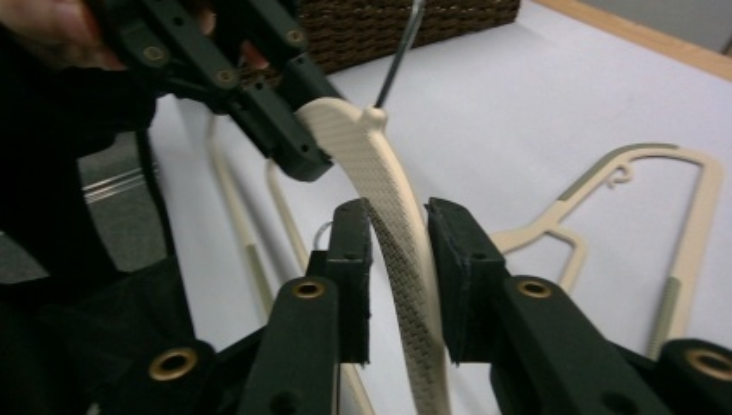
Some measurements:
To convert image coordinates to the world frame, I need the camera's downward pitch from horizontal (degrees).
48 degrees
